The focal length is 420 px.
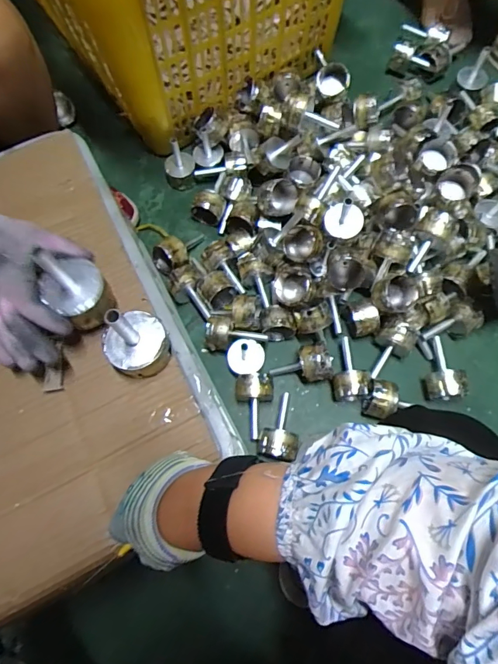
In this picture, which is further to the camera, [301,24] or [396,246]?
[301,24]

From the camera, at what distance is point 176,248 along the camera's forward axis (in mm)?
763

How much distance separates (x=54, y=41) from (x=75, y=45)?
0.160 feet

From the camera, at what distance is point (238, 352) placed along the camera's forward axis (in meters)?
0.723

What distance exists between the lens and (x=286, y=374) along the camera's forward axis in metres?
0.742

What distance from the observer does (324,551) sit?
218 millimetres

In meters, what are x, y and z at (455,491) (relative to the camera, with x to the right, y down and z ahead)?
(0.106, 0.082, 0.214)

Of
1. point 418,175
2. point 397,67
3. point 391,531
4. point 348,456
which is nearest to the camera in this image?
point 391,531

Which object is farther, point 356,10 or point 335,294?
point 356,10

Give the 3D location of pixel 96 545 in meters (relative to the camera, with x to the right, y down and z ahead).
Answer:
(-0.144, 0.201, 0.392)

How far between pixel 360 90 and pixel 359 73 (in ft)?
0.125

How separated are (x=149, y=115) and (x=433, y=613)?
2.812 feet

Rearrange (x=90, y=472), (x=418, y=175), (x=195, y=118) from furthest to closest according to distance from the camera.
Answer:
(x=195, y=118)
(x=418, y=175)
(x=90, y=472)

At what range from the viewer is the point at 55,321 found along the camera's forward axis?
1.361ft

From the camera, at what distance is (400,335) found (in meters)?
0.701

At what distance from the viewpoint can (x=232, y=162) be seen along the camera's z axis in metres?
0.823

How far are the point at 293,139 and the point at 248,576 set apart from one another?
75.7 centimetres

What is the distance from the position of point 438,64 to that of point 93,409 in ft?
3.189

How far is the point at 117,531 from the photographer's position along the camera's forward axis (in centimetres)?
34.1

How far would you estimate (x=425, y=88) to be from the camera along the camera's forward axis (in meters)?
0.897

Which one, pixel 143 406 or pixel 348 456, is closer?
pixel 348 456

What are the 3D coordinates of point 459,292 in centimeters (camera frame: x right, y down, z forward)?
(36.8, -6.9, 72.8)

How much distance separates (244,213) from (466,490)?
65.3 cm
